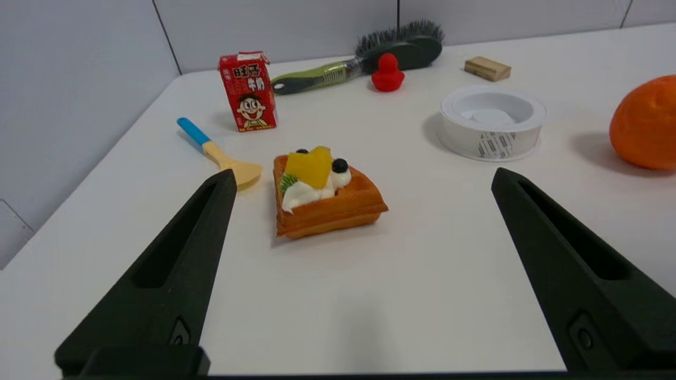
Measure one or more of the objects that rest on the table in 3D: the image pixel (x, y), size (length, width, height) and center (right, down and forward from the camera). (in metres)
1. waffle with fruit toppings: [359, 202], [0.081, 0.035, 0.034], [-0.007, 0.016, 0.269] m

